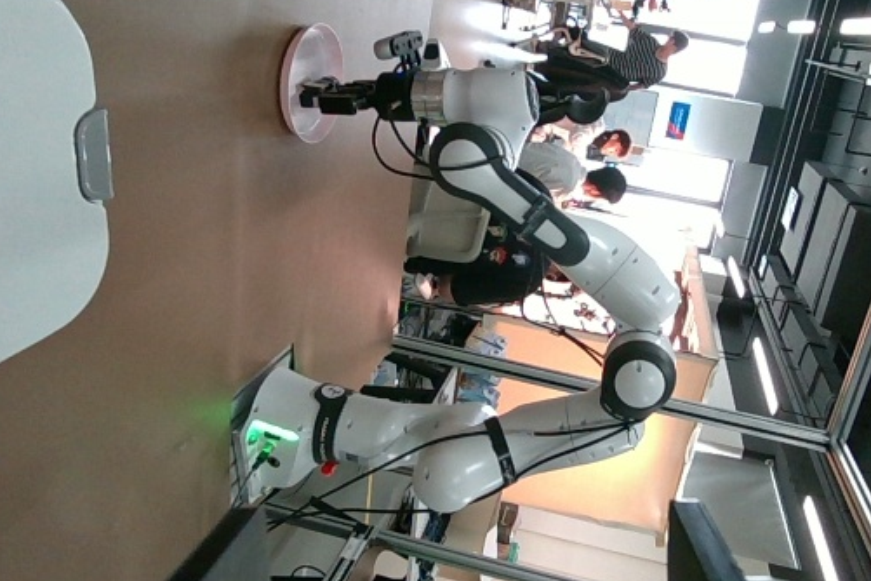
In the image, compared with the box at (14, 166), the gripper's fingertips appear lower.
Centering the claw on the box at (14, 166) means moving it 29.3 centimeters left and 9.7 centimeters up.
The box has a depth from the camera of 40.4 centimeters.
